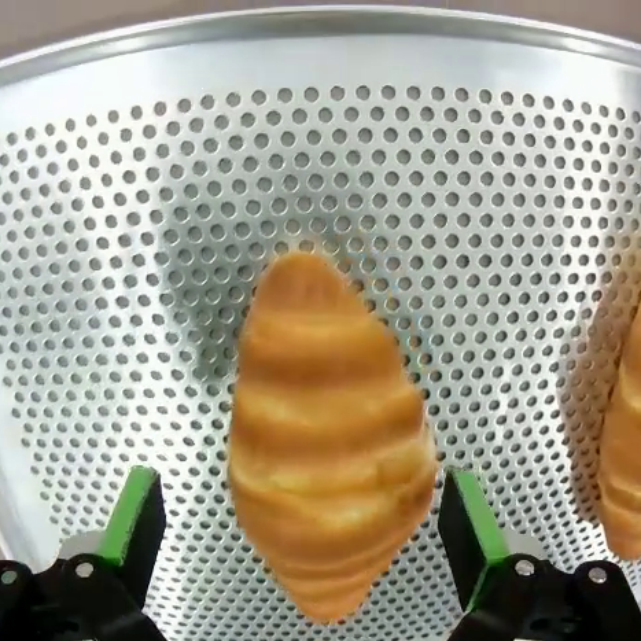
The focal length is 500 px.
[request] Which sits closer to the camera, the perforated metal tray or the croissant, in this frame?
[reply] the croissant
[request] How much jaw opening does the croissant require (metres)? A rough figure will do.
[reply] 0.06 metres
